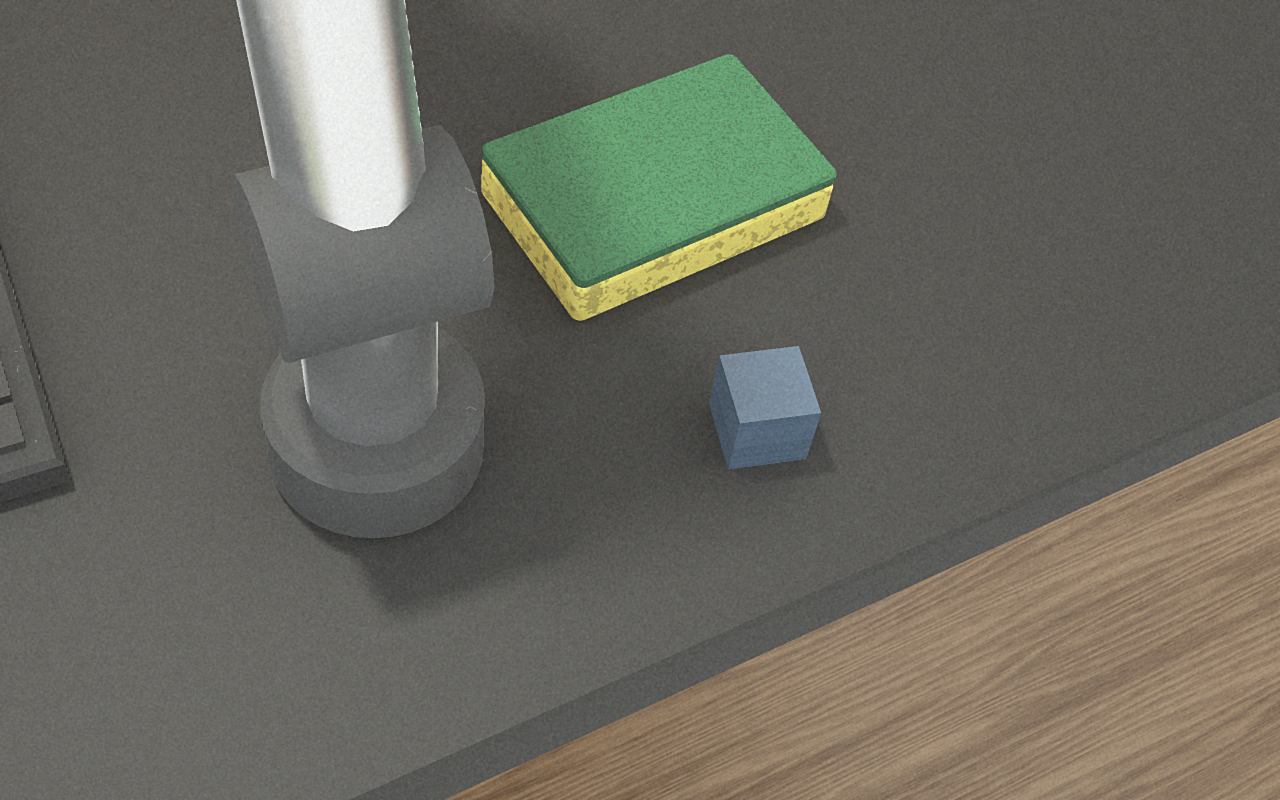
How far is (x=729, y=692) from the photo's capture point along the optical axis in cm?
152.8

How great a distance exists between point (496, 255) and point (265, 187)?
0.567 feet

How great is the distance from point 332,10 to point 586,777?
1172mm

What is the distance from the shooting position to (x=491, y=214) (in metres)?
0.596

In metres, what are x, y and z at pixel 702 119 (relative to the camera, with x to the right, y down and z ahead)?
(0.023, -0.105, 0.599)

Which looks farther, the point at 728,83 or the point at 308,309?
the point at 728,83

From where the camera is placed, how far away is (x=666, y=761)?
148.2 cm

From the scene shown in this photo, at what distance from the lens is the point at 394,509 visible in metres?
0.496

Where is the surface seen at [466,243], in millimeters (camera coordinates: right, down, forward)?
(-47, -42, 428)

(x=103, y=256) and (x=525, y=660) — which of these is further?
(x=103, y=256)

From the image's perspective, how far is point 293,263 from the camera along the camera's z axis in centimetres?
41.2

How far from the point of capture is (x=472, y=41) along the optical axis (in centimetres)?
64.8

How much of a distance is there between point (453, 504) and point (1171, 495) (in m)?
1.353

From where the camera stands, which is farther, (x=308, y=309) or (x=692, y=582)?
(x=692, y=582)

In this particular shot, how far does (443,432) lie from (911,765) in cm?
110.7

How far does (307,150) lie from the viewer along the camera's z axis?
1.322 ft

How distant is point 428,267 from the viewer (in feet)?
1.398
